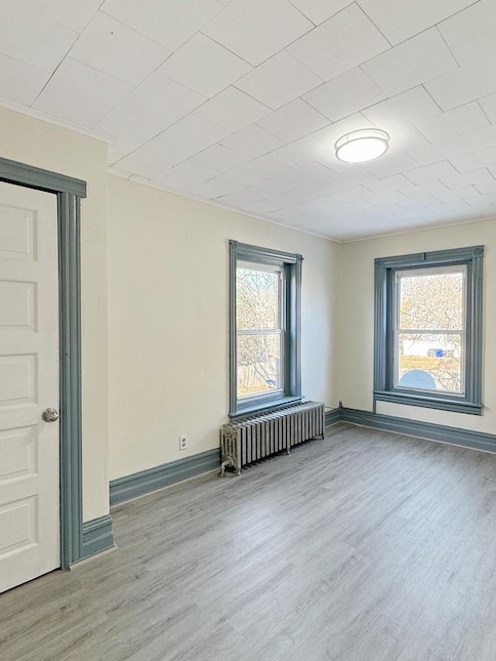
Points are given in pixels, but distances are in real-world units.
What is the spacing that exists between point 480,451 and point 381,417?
1284 millimetres

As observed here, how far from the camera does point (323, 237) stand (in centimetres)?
560

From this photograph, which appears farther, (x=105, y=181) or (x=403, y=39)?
(x=105, y=181)

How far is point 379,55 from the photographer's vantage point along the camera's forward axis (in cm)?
189

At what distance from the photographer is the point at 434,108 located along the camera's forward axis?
2330 millimetres

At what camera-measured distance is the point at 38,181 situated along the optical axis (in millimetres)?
2312

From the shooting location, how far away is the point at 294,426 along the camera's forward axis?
4520 millimetres

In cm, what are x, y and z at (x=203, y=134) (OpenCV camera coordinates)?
(-29, -124, 264)

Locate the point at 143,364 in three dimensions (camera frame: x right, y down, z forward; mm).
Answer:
(-903, 313, 3344)

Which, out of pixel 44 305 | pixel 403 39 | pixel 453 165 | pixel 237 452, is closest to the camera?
pixel 403 39

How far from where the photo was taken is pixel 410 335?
212 inches

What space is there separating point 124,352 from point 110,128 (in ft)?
5.20

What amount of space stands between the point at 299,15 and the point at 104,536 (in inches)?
116

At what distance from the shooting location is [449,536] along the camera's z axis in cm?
262

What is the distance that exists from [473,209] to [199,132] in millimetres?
3225

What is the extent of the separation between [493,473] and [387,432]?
1.60 m

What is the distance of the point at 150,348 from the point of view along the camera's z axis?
3395 millimetres

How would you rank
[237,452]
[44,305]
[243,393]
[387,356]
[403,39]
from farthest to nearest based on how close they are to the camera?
[387,356] → [243,393] → [237,452] → [44,305] → [403,39]

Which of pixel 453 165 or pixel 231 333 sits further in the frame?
pixel 231 333

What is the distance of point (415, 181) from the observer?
3490 mm

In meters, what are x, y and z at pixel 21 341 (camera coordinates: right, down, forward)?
(-1.28, 0.08, 2.20)

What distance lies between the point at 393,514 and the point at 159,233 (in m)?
3.07

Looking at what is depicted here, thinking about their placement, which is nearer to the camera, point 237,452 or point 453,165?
point 453,165
